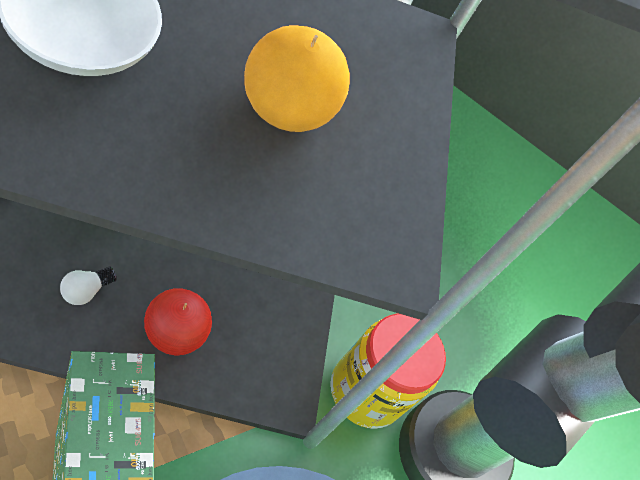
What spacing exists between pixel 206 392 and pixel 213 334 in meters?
0.064

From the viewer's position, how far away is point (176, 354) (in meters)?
0.812

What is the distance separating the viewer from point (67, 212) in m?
0.557

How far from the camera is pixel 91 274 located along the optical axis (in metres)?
0.822

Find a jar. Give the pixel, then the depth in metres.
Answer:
(399,384), 0.784 metres

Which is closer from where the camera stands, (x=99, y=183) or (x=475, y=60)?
(x=99, y=183)

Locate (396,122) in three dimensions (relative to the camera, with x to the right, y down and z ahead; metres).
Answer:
(0.063, -0.097, 0.689)

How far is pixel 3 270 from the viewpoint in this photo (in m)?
0.824

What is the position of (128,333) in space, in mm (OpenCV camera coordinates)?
(-191, 93, 833)

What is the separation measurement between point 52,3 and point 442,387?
0.568 meters

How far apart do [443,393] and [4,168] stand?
52.1 centimetres

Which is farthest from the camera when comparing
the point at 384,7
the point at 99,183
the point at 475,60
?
the point at 475,60

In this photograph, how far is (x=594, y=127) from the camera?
1104mm

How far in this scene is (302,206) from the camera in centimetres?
61.5

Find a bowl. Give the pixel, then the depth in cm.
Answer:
(83, 32), 62.6 cm

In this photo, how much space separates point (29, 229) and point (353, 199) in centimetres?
39.2

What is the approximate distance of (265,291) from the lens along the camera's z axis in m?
0.907

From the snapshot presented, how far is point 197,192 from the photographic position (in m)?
0.592

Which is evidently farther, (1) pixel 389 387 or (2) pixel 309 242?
(1) pixel 389 387
